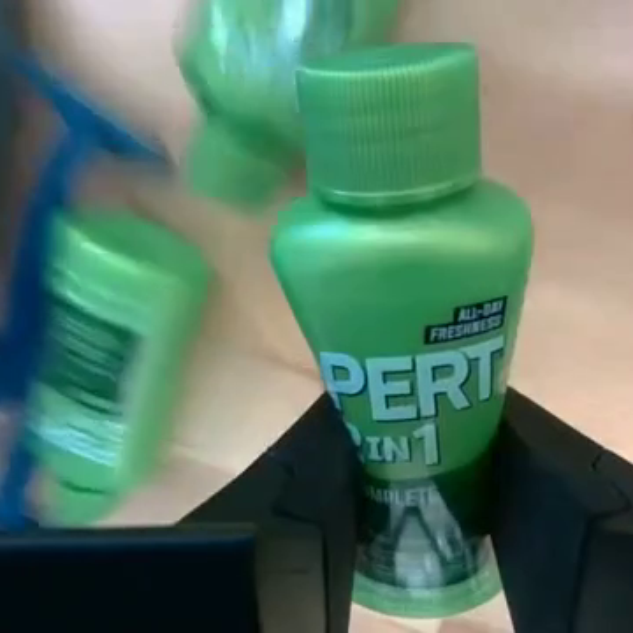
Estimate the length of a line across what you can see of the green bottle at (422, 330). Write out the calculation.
True span ≈ 2.7 cm
Edges: (303, 330), (516, 330)
Apparent span = 516 - 303 = 213 px
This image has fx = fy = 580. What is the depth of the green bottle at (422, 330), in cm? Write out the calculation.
Distance from the camera = focal length * true span / apparent span = 580 * 2.7 / 213 = 7.4 cm
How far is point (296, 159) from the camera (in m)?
0.139
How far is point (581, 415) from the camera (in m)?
0.155
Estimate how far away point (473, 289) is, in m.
0.067
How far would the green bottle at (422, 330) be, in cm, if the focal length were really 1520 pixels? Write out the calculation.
Distance from the camera = focal length * true span / apparent span = 1520 * 2.7 / 213 = 19.3 cm
